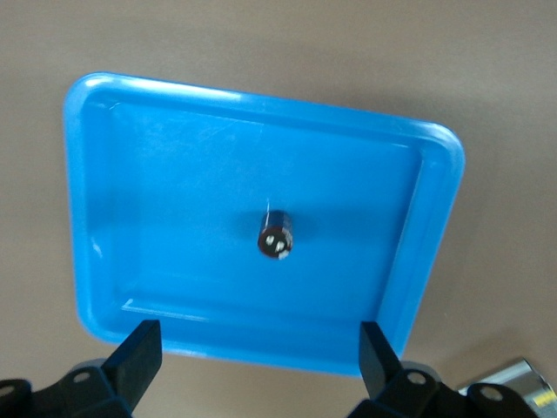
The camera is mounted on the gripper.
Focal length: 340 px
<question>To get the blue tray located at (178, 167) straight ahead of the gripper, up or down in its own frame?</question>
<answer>Up.</answer>
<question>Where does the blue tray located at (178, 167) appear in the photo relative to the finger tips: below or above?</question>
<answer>Above.</answer>
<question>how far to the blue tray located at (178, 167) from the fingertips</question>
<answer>198 mm.</answer>
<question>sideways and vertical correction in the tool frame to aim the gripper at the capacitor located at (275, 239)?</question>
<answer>Right by 5 mm, up by 30 mm.</answer>
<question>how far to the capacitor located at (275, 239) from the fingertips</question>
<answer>122 mm.</answer>
